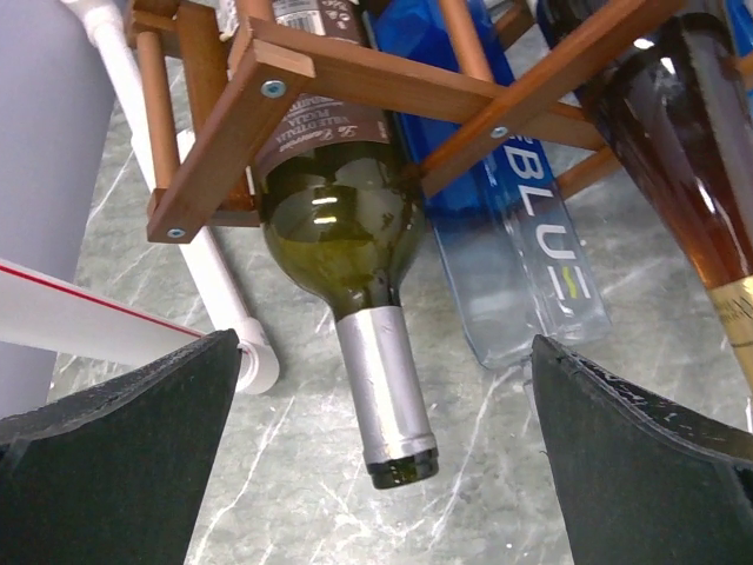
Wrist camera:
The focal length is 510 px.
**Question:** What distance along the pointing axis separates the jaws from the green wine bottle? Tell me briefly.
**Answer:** About 8.0cm, forward only.

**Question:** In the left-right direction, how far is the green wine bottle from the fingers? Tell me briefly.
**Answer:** Looks like 2.2cm left.

